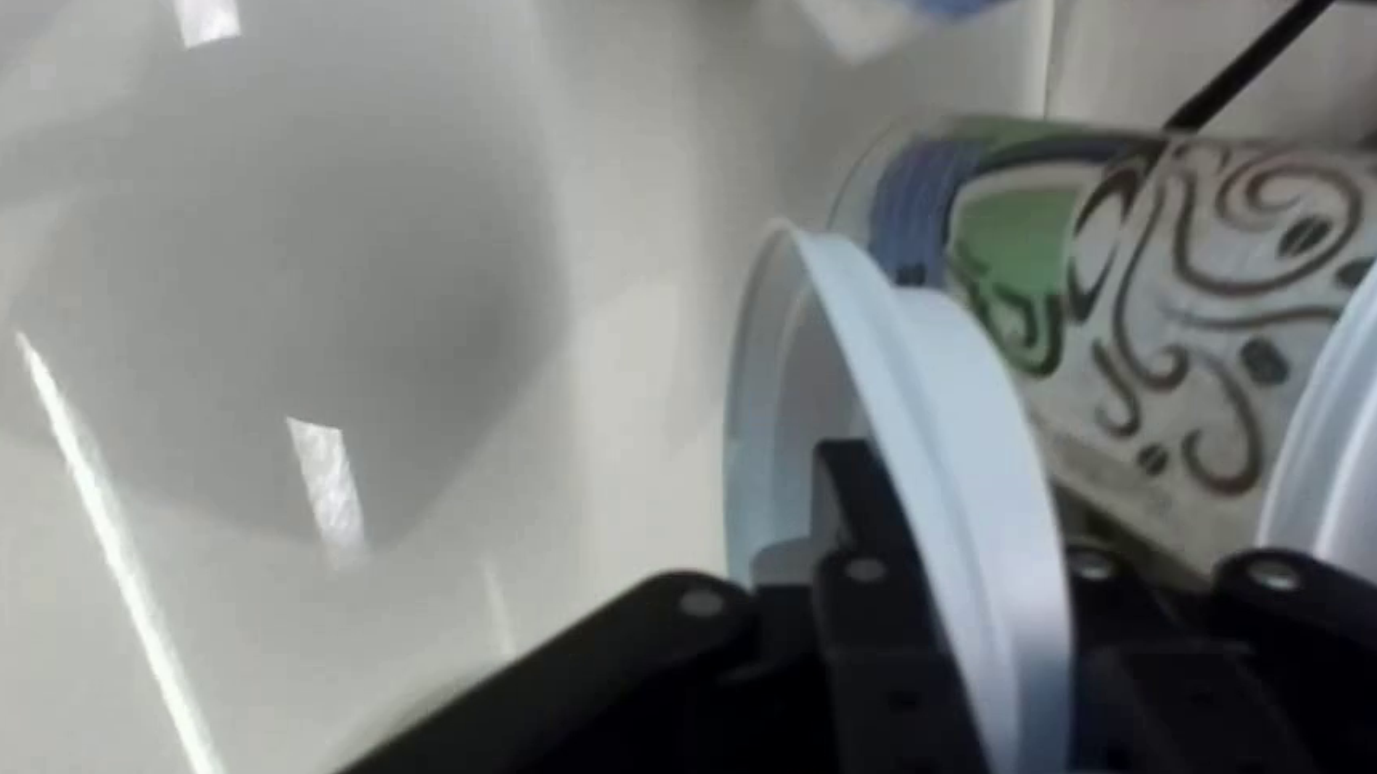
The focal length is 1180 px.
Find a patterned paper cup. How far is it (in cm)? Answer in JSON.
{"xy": [1308, 329], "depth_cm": 16.8}
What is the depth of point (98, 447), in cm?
16.8
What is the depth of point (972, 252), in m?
0.216
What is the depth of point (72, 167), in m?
0.154
